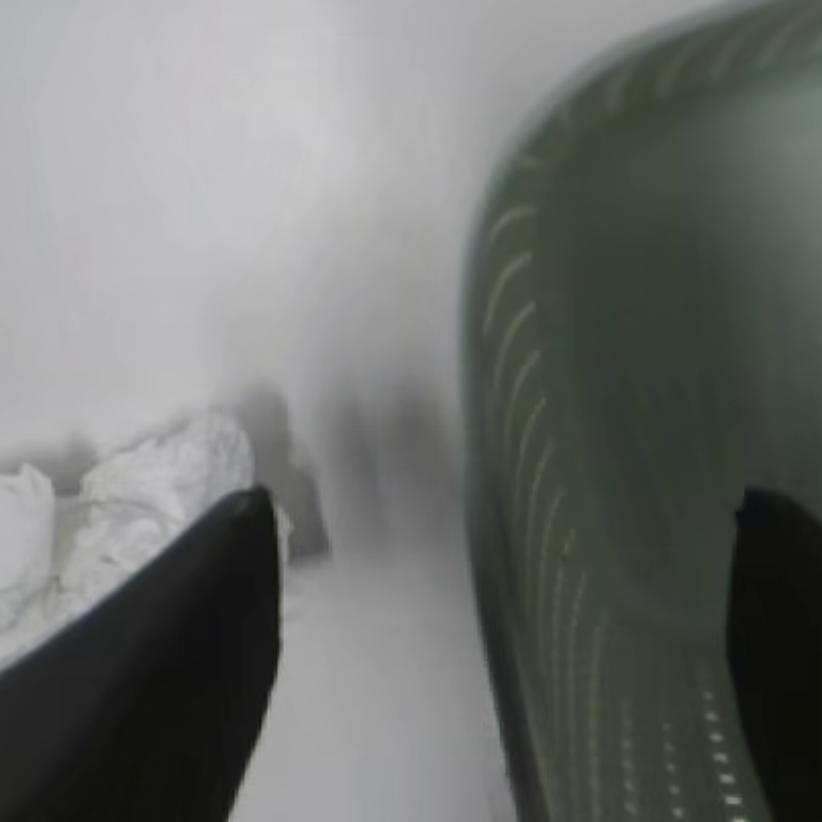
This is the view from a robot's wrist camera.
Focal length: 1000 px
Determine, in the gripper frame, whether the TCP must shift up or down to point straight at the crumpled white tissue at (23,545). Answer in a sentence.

To aim directly at the crumpled white tissue at (23,545), the end effector must shift, in its own frame, down.

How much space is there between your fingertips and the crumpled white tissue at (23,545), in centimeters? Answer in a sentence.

The gap between the jaw tips and the crumpled white tissue at (23,545) is about 11.9 centimeters.

